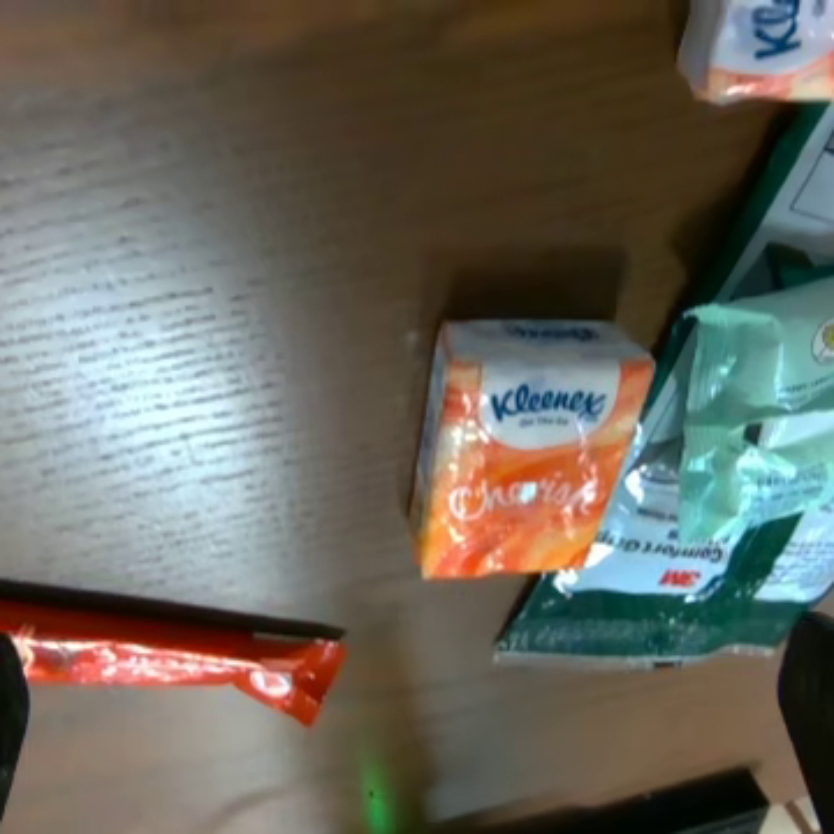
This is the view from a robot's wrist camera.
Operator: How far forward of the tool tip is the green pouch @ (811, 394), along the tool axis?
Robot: 0.11 m
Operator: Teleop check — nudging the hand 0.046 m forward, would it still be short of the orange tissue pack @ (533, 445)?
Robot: Yes
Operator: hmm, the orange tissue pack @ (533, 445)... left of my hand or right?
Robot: Right
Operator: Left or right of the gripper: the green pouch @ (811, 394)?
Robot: Right
